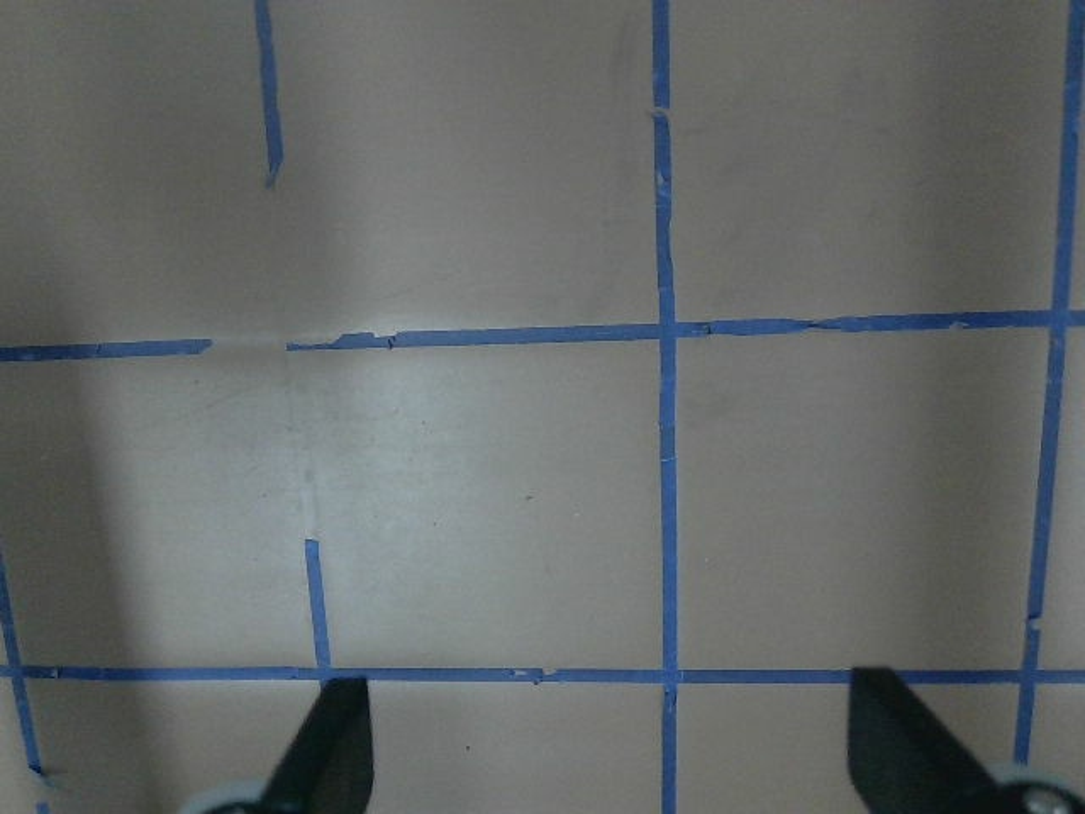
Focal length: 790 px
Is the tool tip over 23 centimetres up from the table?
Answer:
Yes
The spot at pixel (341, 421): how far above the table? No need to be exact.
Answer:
0 centimetres
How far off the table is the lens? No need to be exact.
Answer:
51 centimetres
